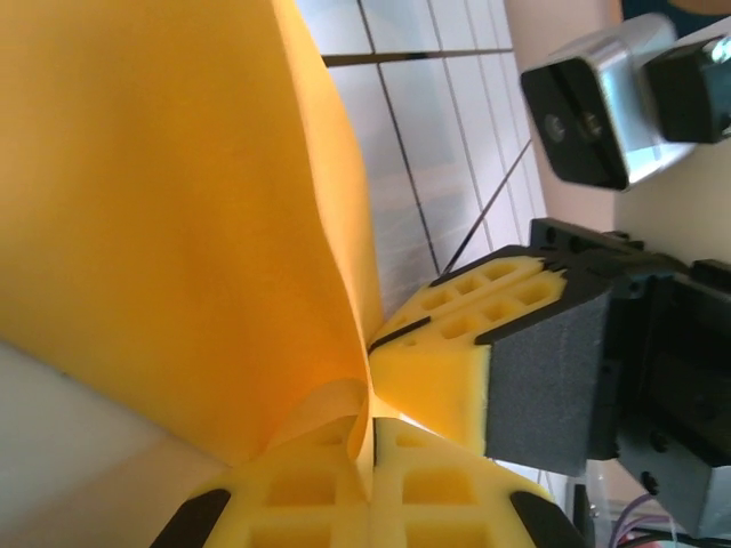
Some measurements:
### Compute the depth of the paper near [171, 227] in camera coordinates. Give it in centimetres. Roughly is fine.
8

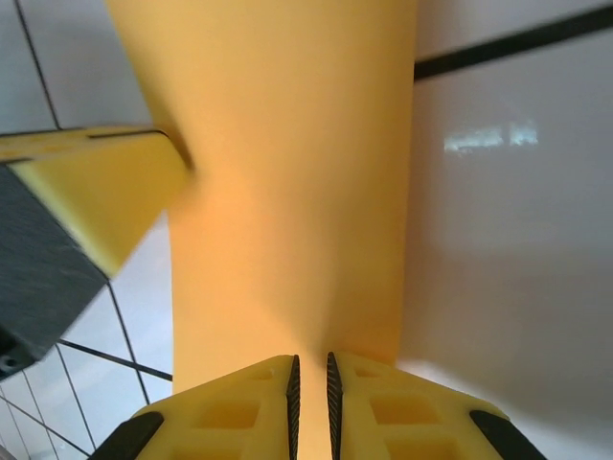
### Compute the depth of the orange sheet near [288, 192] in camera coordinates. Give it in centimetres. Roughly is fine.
10

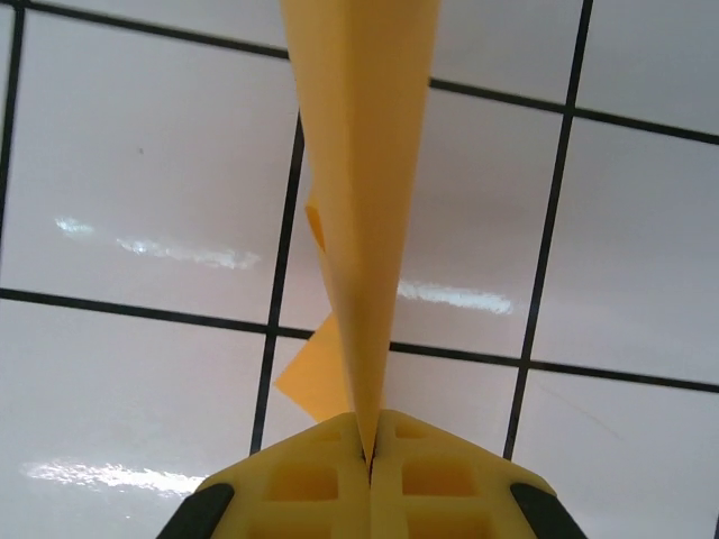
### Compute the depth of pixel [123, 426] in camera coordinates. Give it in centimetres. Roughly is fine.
16

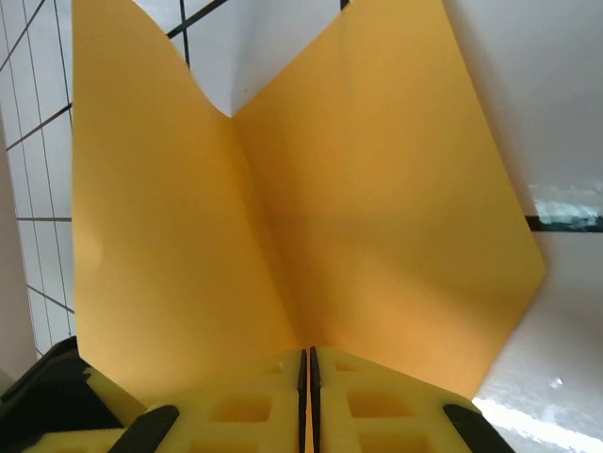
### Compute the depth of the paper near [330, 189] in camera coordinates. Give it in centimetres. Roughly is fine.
14

